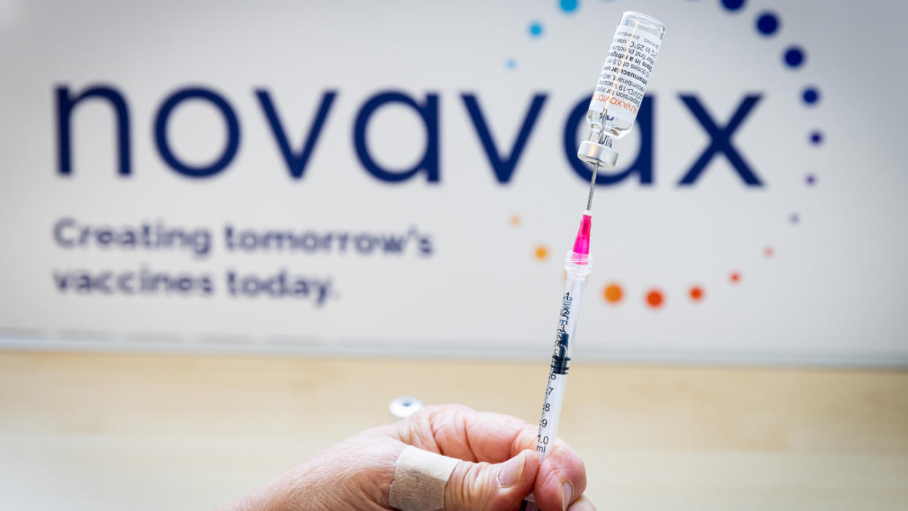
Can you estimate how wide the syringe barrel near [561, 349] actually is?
6 mm
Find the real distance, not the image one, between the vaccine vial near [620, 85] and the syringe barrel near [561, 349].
90 mm
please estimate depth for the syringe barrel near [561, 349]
329 mm
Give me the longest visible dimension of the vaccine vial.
52 mm
